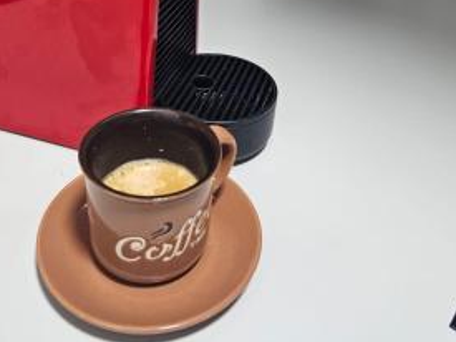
Before I do anything, I need to know how wide the espresso cup is.
[A] 193 mm
[B] 43 mm
[C] 91 mm
[D] 410 mm

C

Before I do anything, I need to know how wide the brown saucer is.
[A] 116 mm
[B] 60 mm

A

How far is the espresso cup from me, looking through this camera?
[A] 228 mm
[B] 428 mm

B

Depth comparison between the brown saucer and the coffee machine drip tray: which is farther?
[A] the brown saucer
[B] the coffee machine drip tray

B

